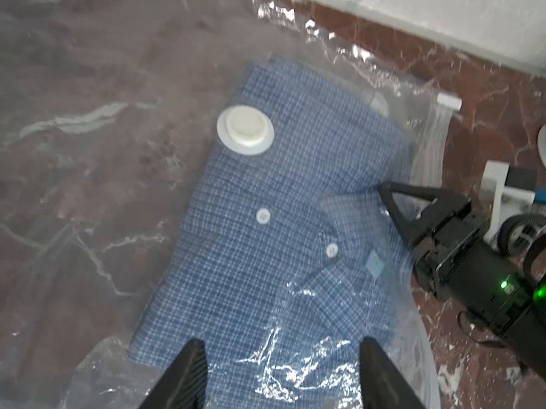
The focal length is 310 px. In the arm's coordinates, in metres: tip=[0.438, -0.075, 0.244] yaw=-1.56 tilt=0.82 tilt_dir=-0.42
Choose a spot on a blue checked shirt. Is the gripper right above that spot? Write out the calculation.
Blue checked shirt: at (281, 306)
Going straight down, the gripper lands at: (194, 298)
Gap right in the image ≈ 0.072 m
Gap up in the image ≈ -0.008 m
Image right, in the arm's axes = (cos(yaw), sin(yaw)) = (cos(-1.56), sin(-1.56)) = (0.011, -1.000)
Image up, in the arm's axes = (-sin(yaw), cos(yaw)) = (1.000, 0.011)
Move = gap right × image right + gap up × image up = 0.072 × (0.011, -1.000) + (-0.008) × (1.000, 0.011) = (-0.007, -0.072) m
Goal = tip + move = (0.438, -0.075) + (-0.007, -0.072) = (0.431, -0.147) m
Length of the move = √((-0.007)² + (-0.072)²) = 0.072 m
Lined up (within 0.02 m)? 0.072 ≥ 0.02, so no
